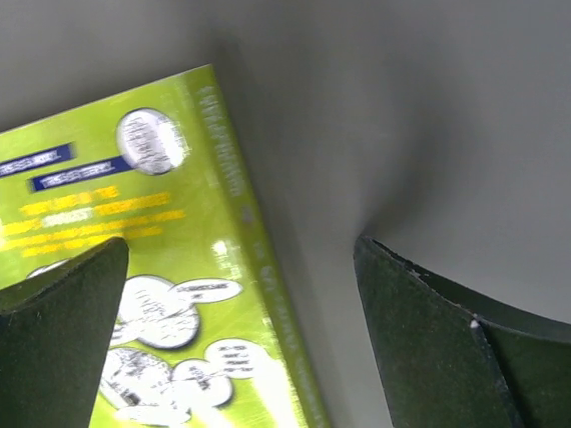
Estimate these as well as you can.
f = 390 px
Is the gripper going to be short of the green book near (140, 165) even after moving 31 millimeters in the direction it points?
No.
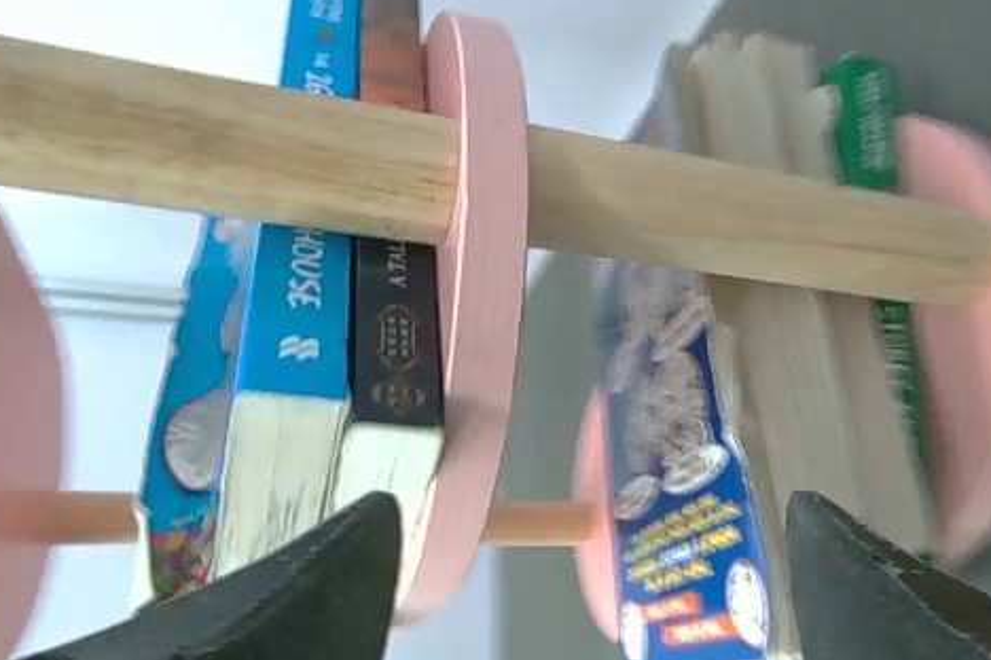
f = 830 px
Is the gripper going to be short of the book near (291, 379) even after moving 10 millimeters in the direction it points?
Yes.
